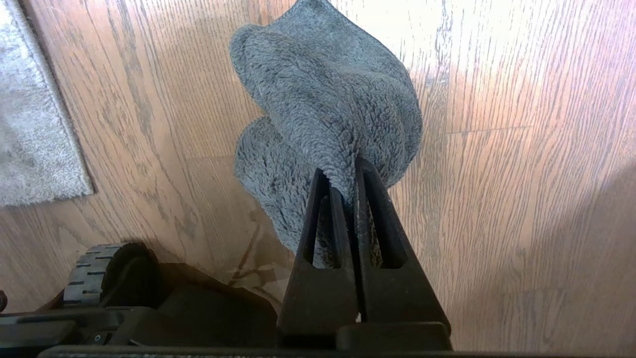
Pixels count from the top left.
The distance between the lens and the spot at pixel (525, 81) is 43.5 cm.
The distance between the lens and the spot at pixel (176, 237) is 52.9 cm.
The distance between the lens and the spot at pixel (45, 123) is 43.3 cm.
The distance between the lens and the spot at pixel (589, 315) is 59.9 cm.
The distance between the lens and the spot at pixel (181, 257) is 54.5 cm.
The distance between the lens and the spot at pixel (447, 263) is 55.7 cm.
